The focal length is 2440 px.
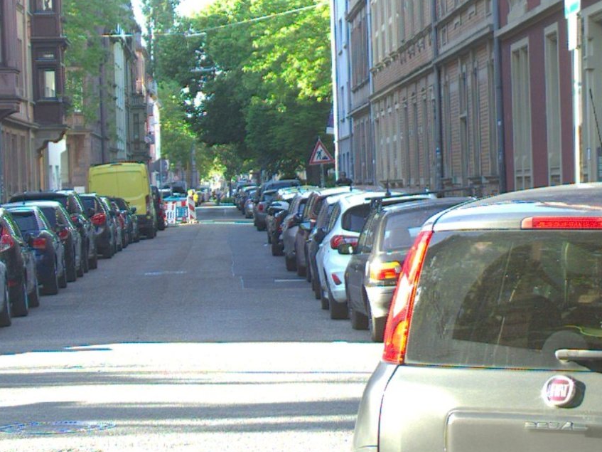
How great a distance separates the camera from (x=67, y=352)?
23.7 meters

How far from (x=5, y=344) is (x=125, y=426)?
1053 cm

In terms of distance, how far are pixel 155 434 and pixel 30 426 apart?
1109 millimetres

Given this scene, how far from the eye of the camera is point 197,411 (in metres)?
16.4

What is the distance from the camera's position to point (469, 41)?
176 ft

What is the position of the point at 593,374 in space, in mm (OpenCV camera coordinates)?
(833, 421, 6957)

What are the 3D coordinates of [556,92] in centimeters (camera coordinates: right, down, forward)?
(412, -213, 3936)

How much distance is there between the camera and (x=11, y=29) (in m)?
71.8

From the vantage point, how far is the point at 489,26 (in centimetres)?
4981

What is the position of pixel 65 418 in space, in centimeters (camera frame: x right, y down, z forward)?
(-156, 127, 1610)

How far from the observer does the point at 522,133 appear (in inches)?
1715

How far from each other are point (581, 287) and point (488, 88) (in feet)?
145

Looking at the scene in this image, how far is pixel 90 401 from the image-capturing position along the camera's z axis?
1757 centimetres

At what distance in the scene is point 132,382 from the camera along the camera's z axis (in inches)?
775

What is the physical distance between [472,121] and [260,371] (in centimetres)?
3450

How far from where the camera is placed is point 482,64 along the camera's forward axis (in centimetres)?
5044
